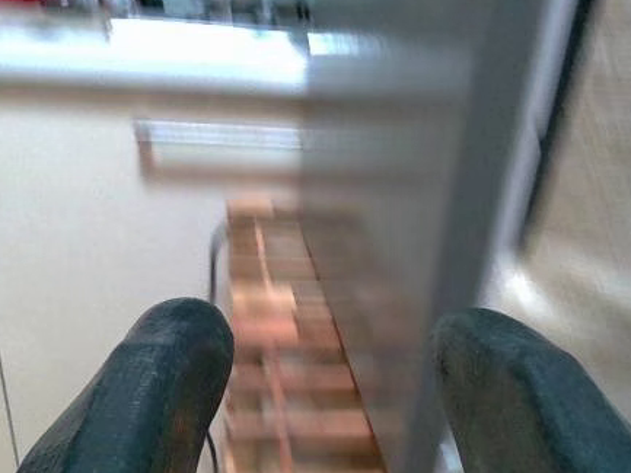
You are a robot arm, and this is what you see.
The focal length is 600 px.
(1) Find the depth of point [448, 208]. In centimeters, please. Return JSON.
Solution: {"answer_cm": 25.2}
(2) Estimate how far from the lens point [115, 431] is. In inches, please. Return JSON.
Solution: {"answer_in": 2.4}
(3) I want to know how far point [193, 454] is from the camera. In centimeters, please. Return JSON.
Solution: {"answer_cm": 8.0}
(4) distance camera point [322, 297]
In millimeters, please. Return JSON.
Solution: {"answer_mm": 517}
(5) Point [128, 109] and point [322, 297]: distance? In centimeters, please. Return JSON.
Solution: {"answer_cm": 31.2}
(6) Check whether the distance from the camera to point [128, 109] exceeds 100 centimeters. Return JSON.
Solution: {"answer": false}
